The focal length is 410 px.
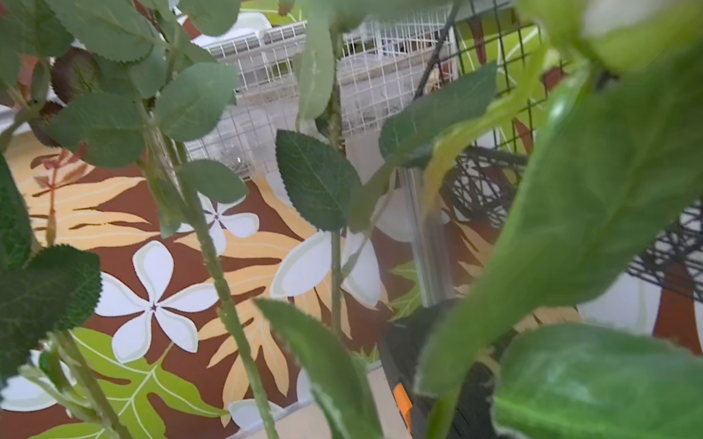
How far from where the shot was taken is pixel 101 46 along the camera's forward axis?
0.177m

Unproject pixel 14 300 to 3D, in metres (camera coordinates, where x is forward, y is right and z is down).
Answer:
(0.104, -0.087, 0.020)

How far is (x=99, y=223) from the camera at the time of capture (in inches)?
17.53

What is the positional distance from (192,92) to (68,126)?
0.051m

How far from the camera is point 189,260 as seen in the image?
491 millimetres

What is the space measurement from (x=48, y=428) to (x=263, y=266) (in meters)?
0.309

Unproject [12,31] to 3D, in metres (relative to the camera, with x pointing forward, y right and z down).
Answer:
(0.156, -0.124, -0.063)

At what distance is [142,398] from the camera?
1.657ft

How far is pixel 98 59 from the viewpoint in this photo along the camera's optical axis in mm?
186

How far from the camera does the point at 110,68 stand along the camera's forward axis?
18.8cm

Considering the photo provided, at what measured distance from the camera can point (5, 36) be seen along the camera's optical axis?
0.500 feet

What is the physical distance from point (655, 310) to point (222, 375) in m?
0.487

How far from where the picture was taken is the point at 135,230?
46.1 cm

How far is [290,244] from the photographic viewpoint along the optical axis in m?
0.537

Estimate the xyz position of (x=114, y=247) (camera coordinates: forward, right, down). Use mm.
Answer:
(456, -264, 31)
